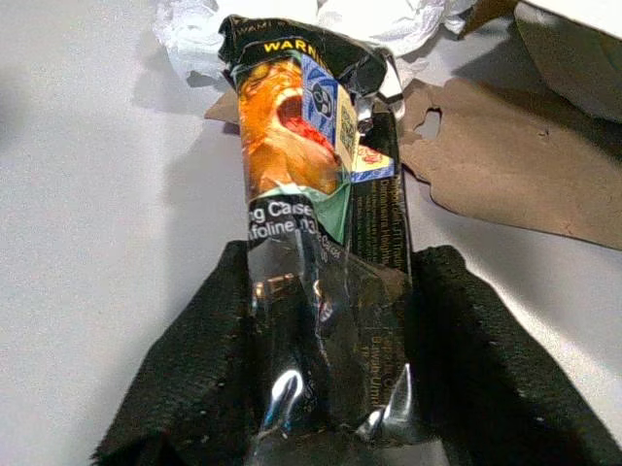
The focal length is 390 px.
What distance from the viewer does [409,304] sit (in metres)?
0.08

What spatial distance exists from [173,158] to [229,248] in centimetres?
6.5

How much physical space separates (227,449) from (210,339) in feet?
0.06

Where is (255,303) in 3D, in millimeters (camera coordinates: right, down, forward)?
(-10, 14, 72)

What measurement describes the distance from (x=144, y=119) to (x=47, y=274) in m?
0.07

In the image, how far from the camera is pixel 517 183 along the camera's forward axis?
0.430 feet

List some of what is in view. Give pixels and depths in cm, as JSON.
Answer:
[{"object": "torn brown paper", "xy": [504, 155], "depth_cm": 13.8}]

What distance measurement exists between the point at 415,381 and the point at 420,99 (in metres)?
0.12

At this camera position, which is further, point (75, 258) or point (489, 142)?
point (489, 142)

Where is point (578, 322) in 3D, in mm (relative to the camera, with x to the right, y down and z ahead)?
(71, 25, 105)

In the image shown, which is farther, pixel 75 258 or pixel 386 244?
pixel 75 258

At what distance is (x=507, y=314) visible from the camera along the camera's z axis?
2.80 inches

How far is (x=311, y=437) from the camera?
68 millimetres

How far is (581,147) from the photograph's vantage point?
13.8 cm

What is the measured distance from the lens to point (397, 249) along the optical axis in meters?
0.10

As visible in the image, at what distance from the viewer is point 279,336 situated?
0.07 meters

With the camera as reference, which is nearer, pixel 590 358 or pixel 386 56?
pixel 590 358

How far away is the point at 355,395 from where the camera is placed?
6.9cm
